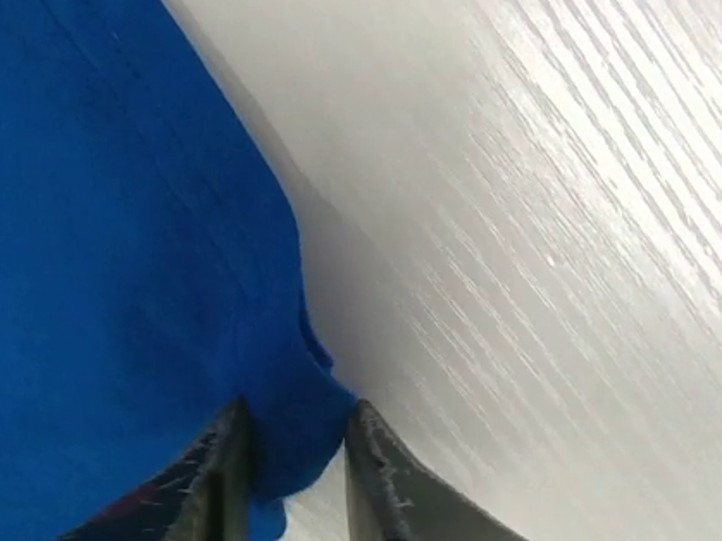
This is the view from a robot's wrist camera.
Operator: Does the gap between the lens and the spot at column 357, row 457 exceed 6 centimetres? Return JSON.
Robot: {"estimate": true}
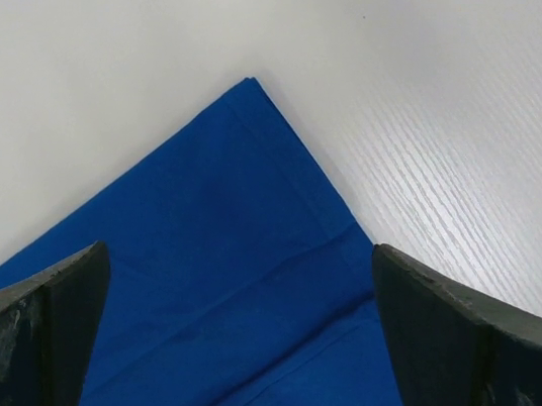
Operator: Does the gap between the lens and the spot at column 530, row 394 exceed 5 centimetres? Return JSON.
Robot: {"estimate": true}
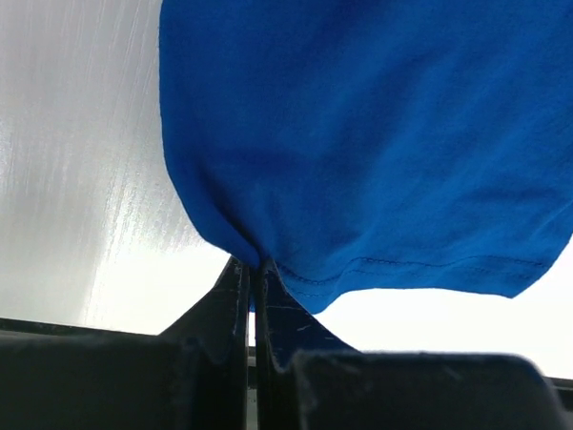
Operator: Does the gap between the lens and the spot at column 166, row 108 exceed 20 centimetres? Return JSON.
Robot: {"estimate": false}
